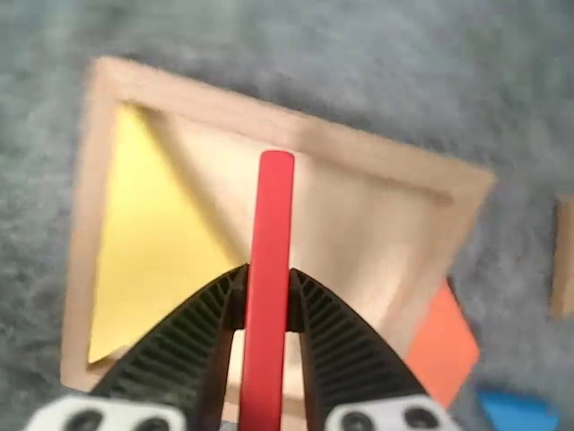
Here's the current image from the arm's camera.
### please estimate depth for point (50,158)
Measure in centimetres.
13.8 cm

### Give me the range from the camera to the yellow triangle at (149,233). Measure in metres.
0.141 m

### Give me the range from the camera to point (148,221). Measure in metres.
0.139 m

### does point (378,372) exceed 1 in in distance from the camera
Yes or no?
yes

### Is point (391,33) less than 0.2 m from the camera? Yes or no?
yes

